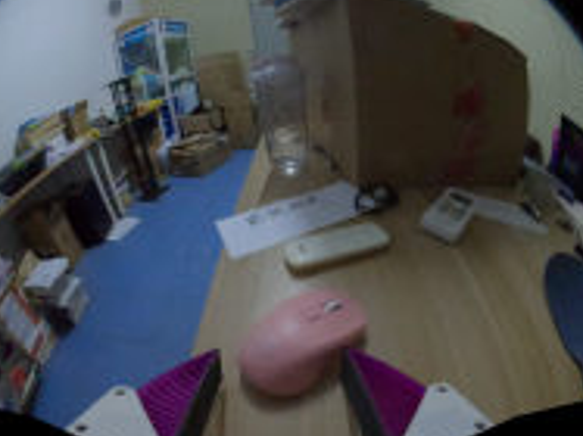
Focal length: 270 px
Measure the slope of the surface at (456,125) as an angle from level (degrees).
89

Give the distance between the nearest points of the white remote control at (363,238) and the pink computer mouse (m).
0.054

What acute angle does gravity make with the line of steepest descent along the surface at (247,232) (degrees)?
89

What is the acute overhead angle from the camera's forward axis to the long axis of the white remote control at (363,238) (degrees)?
77

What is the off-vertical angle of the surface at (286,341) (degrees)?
81

